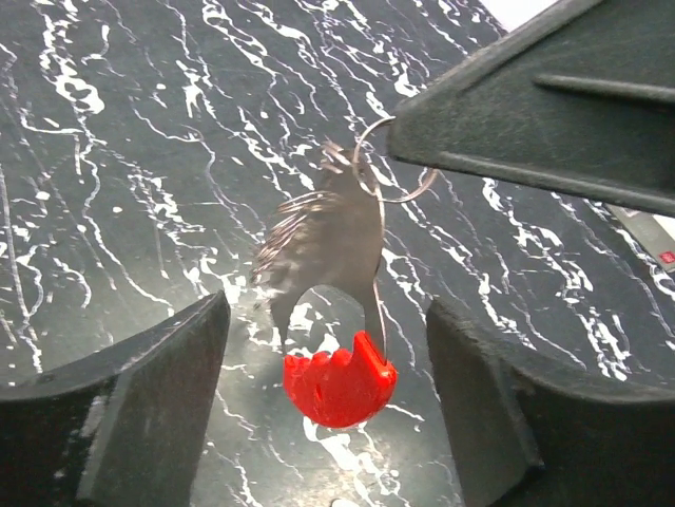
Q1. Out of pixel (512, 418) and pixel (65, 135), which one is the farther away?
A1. pixel (65, 135)

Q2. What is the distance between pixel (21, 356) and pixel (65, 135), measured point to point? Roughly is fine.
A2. about 17 centimeters

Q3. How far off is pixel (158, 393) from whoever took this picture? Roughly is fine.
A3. about 9 centimeters

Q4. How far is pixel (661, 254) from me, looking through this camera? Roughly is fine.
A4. about 46 centimeters

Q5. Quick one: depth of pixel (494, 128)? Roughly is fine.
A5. about 10 centimeters

